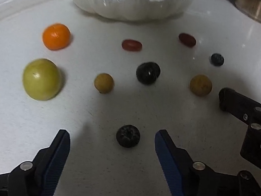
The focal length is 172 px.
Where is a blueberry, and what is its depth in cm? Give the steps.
Location: (127, 135)
Edge pixels: (116, 139), (139, 133)
Span in the image = sqrt((139 - 116)**2 + (139 - 133)**2) = 24 px
Physical span ~ 2.2 cm
Depth = focal length * physical span / span in the image = 172 * 2.2 / 24 = 15.8 cm
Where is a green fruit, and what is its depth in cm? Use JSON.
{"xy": [41, 79], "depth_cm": 17.4}
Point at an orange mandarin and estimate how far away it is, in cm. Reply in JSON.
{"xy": [56, 36], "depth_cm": 24.1}
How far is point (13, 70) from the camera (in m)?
0.24
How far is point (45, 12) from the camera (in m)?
0.36
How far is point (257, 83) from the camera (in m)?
0.20
